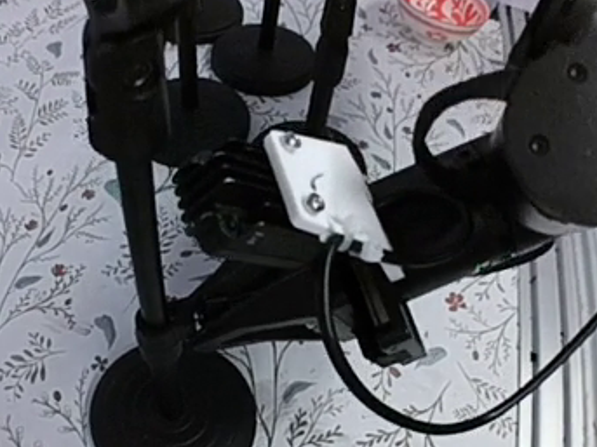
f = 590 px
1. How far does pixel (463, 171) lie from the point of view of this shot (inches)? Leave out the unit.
9.6
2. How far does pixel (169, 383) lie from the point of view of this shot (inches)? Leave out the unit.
12.7
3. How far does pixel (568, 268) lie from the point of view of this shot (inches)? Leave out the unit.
20.0
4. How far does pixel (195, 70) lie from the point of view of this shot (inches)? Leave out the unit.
20.1
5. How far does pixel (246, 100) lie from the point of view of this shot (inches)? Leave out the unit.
22.9
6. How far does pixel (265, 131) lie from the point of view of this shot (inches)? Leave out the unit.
21.6
